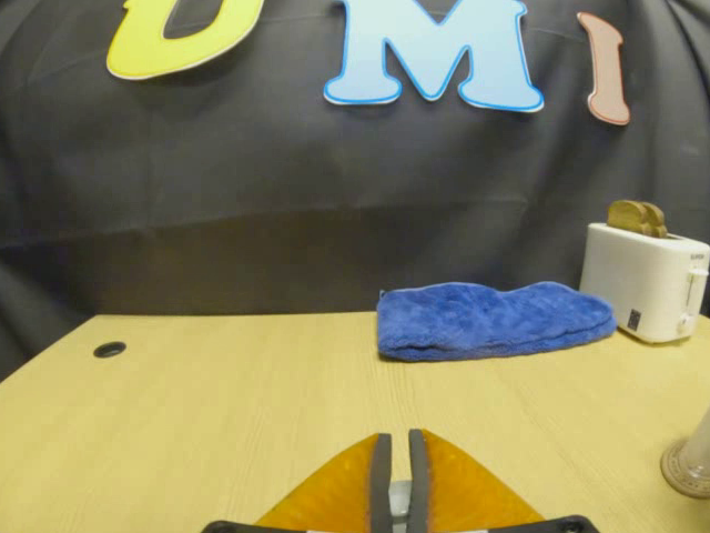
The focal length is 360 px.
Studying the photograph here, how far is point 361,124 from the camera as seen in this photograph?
50.4 cm

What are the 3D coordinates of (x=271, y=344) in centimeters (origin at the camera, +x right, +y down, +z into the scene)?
(-12.0, 12.3, 48.0)

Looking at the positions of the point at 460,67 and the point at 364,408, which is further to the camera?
the point at 460,67

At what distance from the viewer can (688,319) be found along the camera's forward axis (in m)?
0.336

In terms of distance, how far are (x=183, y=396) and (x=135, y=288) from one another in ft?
1.046

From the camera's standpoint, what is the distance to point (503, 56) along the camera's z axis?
0.474 m

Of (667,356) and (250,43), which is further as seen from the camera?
(250,43)

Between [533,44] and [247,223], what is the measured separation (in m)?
0.622

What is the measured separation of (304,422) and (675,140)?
37.26 inches

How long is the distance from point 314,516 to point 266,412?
0.887ft

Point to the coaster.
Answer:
[693,473]

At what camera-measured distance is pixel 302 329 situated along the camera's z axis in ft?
1.741

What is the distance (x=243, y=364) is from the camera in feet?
1.384

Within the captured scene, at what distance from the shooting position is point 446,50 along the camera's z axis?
475 mm

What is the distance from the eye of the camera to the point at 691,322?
1.116 feet

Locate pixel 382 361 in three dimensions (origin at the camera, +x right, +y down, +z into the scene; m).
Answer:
(0.032, 0.133, 0.424)

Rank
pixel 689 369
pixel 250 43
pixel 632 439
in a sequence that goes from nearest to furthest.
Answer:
pixel 632 439, pixel 689 369, pixel 250 43

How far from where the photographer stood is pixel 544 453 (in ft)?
0.727
